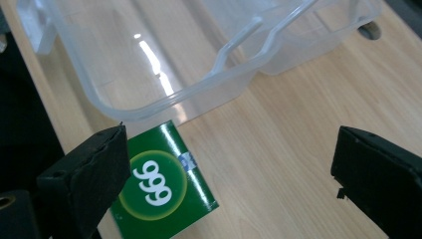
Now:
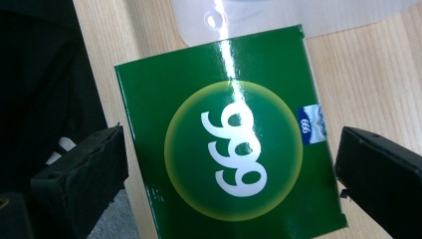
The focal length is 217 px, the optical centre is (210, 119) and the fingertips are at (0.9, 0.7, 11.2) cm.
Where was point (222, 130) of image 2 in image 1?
[144, 175]
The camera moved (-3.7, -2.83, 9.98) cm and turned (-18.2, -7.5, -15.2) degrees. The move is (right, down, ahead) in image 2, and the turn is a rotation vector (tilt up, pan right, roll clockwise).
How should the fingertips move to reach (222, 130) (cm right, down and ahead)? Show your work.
Match in image 1: (144, 175)
Lens distortion: small
Corrected for the turn = (144, 175) rotated by (18.2, 7.5, 15.2) degrees = (172, 90)
Disparity in x = 172 − 222 = -50 px
Pixels from centre = 172 − 210 = -38 px
Depth = (focal length × move right − pixels from centre × move ahead) / disparity = (217 × (-3.7) − (-38) × 9.98) / (-50) = (-802.9 − (-379.24)) / (-50) = -423.66 / (-50) = 8.5 cm
Right of the camera = (x − centre x) × depth / focal length = (222 − 210) × 8.5 / 217 = 0.5 cm
Down from the camera = (y − centre y) × depth / focal length = (130 − 119) × 8.5 / 217 = 0.4 cm
From the fingertips = (right, down, depth) − fingertips = (0.5, 0.4, 8.5) − (0.9, 0.7, 11.2) = (-0.4, -0.3, -2.7) cm
Between the fingers? maybe
